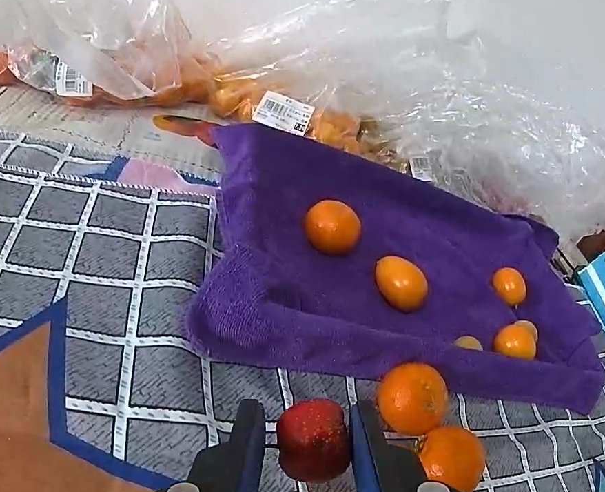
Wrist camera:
[request] Is pixel column 444, row 83 out past 100 centimetres from the camera?
A) Yes
B) No
[reply] B
[request] Is pixel column 377, row 220 out past 80 centimetres from the camera?
A) Yes
B) No
[reply] B
[request] Is pixel column 158, row 362 out past 9.3 centimetres from the camera?
A) No
B) Yes
[reply] B
[request] Is pixel column 346, row 326 out past 40 centimetres from the camera?
A) Yes
B) No
[reply] B
[request] Is pixel column 424, row 3 out past 21 centimetres from the camera?
A) Yes
B) No
[reply] A
[request] Is pixel column 191, row 23 out past 20 centimetres from the camera?
A) No
B) Yes
[reply] B
[request] Checking: how far is pixel column 104, row 291 from my camera right now?
A) 20.9 centimetres
B) 9.8 centimetres
[reply] A
[request] What is the true 3D distance from pixel column 158, row 362 to pixel column 346, row 326?
A) 4.8 centimetres
B) 9.5 centimetres
[reply] B
